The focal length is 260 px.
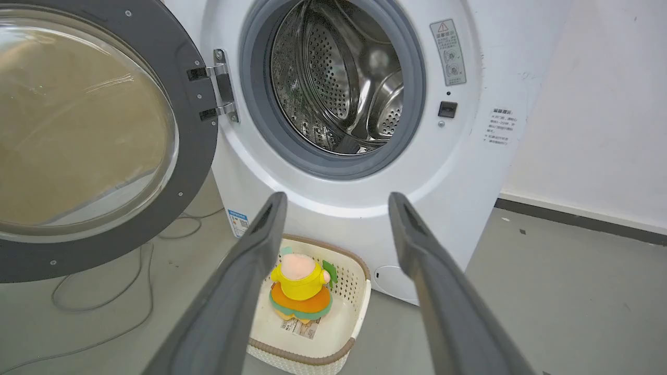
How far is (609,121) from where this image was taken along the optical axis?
0.659 metres

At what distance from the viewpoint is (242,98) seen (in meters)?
0.513

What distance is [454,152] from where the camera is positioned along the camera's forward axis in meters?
0.390

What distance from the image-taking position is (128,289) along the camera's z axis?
2.232 ft

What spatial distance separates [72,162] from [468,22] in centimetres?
54.2

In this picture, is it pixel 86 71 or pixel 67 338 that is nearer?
pixel 86 71

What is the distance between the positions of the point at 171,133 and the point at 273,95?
0.224 m

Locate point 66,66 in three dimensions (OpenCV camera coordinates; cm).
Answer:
(-33.1, -14.9, 29.9)

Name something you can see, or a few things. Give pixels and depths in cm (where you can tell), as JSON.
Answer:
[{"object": "thin cable", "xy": [108, 301]}, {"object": "machine", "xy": [468, 156], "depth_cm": 36.9}]

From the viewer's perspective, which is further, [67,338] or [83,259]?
[67,338]

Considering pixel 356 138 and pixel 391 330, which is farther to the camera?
pixel 356 138

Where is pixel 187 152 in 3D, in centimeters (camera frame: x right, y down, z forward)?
(-27.3, -6.4, 47.9)

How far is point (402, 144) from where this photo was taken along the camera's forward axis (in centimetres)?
41.9

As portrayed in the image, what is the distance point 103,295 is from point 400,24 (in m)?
0.936

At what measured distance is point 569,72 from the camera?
25.47 inches

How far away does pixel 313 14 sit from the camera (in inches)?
29.06

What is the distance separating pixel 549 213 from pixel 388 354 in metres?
0.735

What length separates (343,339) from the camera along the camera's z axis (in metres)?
0.548
